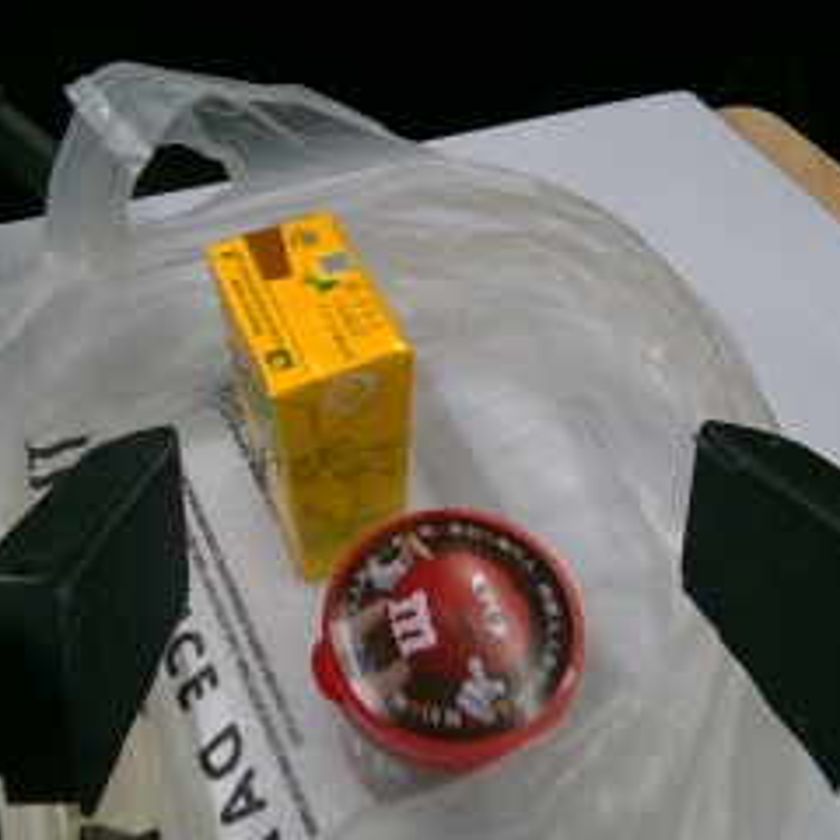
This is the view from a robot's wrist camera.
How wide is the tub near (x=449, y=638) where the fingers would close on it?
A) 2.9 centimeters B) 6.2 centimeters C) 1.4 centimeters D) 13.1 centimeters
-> B)
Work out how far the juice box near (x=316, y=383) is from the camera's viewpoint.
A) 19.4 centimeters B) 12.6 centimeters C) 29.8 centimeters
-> A)
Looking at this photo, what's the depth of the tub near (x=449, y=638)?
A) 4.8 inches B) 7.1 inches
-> B)
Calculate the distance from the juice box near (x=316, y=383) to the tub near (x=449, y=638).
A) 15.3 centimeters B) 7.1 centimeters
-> B)
